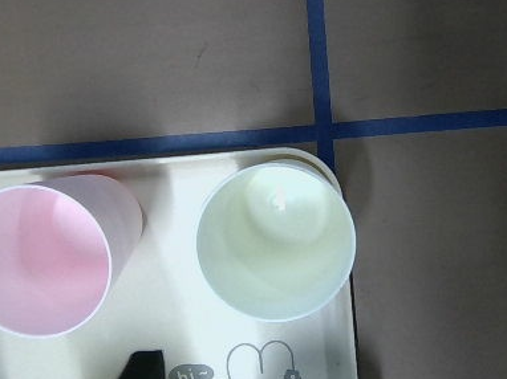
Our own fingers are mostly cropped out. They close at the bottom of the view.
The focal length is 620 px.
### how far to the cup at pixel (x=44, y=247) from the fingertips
About 25.1 centimeters

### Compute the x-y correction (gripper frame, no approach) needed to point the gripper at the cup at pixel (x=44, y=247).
16.6 centimeters left; 2.3 centimeters down

